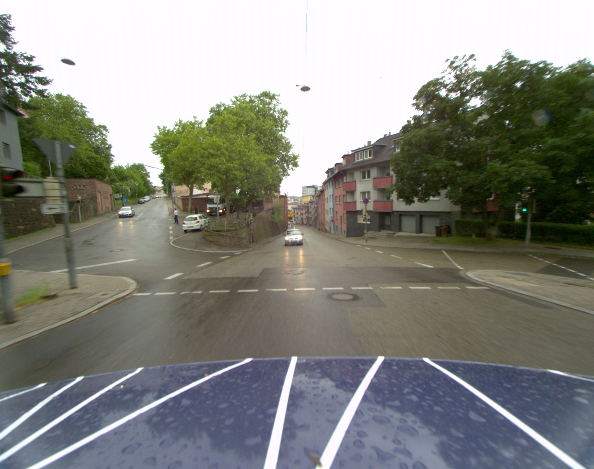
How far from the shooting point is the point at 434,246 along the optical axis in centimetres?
1951

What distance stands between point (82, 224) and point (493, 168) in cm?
3778

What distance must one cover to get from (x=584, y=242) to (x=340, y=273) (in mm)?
16774

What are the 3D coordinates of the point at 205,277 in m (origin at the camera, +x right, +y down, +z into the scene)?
(-3.21, 1.49, 9.03)

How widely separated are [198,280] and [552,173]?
17.5m

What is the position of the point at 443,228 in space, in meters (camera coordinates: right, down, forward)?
(13.04, -0.60, 22.85)

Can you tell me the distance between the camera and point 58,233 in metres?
22.7

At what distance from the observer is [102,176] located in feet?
162

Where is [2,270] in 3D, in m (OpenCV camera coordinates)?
(-5.02, 0.60, 4.34)

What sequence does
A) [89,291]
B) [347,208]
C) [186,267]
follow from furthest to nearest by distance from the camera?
1. [347,208]
2. [186,267]
3. [89,291]

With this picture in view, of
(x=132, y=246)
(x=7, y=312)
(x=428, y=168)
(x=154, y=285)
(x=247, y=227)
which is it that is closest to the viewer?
(x=7, y=312)

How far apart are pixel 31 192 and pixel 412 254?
57.1 feet

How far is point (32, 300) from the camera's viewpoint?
5.86m

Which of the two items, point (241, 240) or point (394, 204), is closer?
point (241, 240)

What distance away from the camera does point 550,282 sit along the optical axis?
9126mm

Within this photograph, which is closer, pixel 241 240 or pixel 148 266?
pixel 148 266

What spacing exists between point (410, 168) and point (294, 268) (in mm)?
12366

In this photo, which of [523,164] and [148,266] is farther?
[523,164]

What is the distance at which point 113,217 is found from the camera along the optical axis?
3697 cm

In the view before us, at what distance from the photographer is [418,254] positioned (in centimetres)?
1608

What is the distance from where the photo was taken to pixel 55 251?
51.2 ft

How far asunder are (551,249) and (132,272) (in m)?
22.7

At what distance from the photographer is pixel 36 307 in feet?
19.2
